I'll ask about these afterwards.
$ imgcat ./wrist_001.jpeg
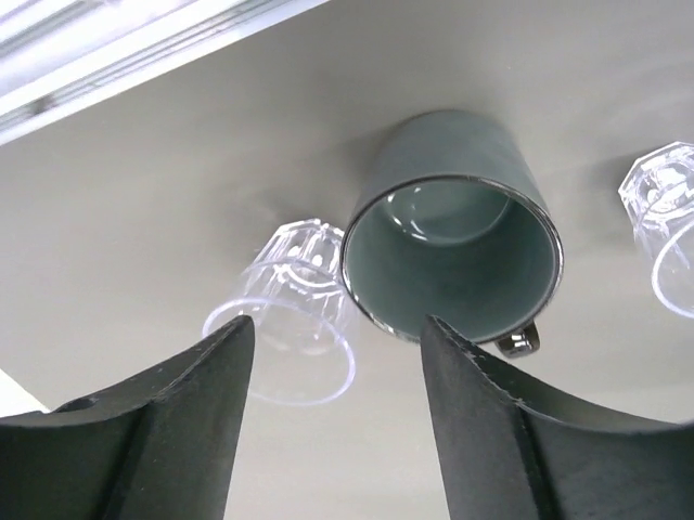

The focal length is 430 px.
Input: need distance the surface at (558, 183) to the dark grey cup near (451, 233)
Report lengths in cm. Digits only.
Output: 6.4
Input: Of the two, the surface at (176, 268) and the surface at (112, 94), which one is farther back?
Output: surface at (176, 268)
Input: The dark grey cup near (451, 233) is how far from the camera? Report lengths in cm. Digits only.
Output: 25.2
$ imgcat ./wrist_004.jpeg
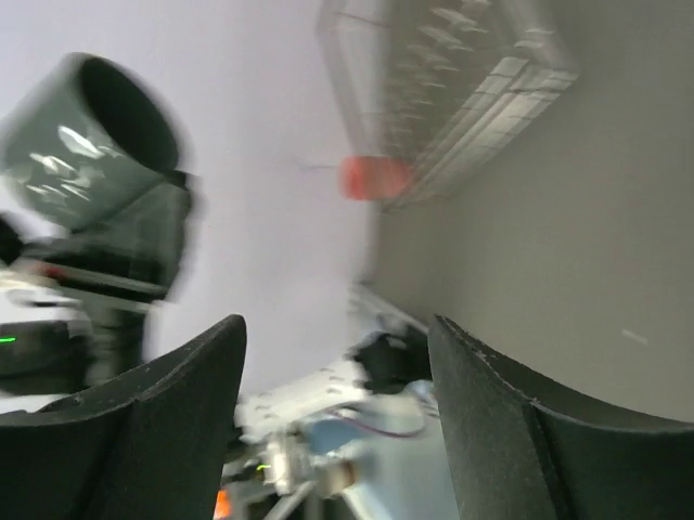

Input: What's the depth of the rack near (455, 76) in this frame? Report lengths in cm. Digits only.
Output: 60.0
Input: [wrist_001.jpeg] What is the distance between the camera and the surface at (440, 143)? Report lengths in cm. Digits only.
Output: 18.2
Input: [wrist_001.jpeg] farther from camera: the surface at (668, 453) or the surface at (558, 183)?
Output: surface at (558, 183)
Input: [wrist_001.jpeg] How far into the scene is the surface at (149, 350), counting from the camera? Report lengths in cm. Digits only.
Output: 39.3
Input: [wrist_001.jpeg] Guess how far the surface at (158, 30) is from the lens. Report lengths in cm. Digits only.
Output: 22.4
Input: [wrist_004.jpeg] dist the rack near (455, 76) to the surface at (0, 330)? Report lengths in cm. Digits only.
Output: 59.9
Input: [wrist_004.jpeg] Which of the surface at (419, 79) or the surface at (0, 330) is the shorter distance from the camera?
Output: surface at (0, 330)
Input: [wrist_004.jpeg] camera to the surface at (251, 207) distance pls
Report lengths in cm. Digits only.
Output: 83.8
